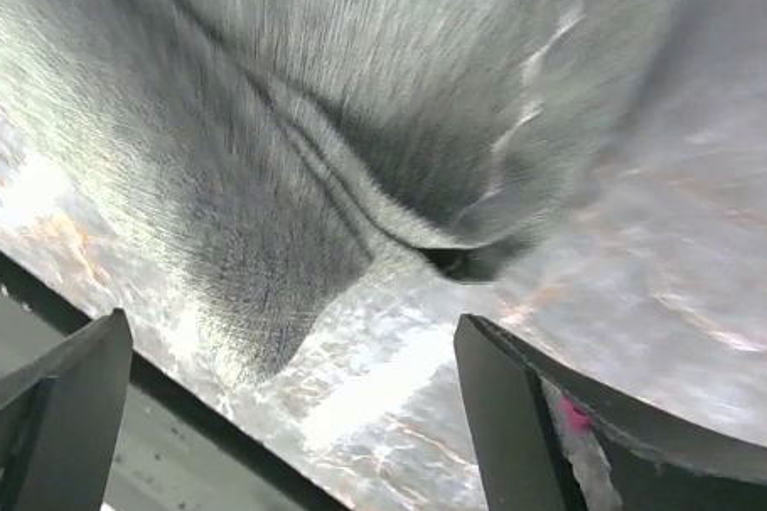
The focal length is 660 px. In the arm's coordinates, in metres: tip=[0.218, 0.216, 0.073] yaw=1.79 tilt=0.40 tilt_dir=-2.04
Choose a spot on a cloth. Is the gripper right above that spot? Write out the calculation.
Cloth: at (309, 49)
Where the gripper would land: (344, 217)
Error right in the image ≈ -0.014 m
Error up in the image ≈ 0.044 m
Image right, in the arm's axes = (cos(yaw), sin(yaw)) = (cos(1.79), sin(1.79)) = (-0.217, 0.976)
Image up, in the arm's axes = (-sin(yaw), cos(yaw)) = (-0.976, -0.217)
Move = error right × image right + error up × image up = -0.014 × (-0.217, 0.976) + 0.044 × (-0.976, -0.217) = (-0.040, -0.023) m
Target = tip + move = (0.218, 0.216) + (-0.040, -0.023) = (0.178, 0.193) m
Distance to move = √((-0.040)² + (-0.023)²) = 0.046 m
Lined up (within 0.02 m)? 0.046 ≥ 0.02, so no
